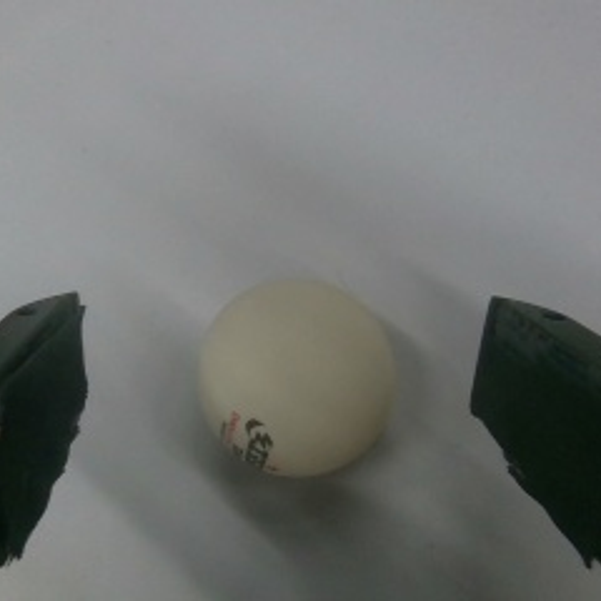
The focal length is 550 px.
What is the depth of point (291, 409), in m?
0.097
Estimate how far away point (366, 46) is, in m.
0.176
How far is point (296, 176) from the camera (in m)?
0.158
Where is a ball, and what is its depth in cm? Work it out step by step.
Location: (296, 376)
Opposite edges: (296, 279), (296, 477)
Size in pixels = 477 - 279 = 198 px
True size: about 3.8 cm
Depth = focal length * true size / size in pixels = 550 * 3.8 / 198 = 10.6 cm
